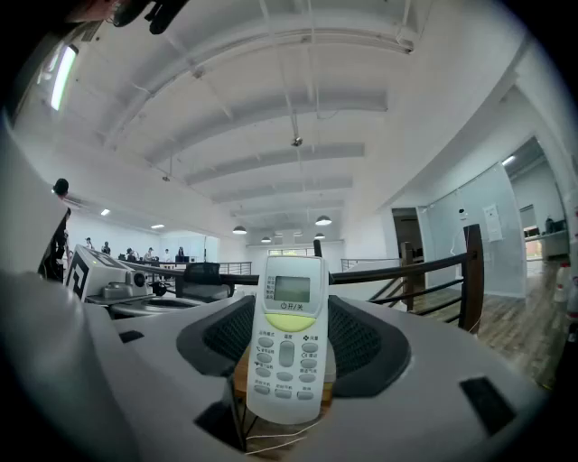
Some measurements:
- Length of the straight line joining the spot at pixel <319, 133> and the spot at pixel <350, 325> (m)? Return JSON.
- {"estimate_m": 3.34}
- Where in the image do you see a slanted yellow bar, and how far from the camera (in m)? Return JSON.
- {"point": null, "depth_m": null}
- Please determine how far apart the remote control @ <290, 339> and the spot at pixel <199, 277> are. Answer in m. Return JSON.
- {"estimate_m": 1.13}
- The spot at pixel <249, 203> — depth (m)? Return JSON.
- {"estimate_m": 4.94}
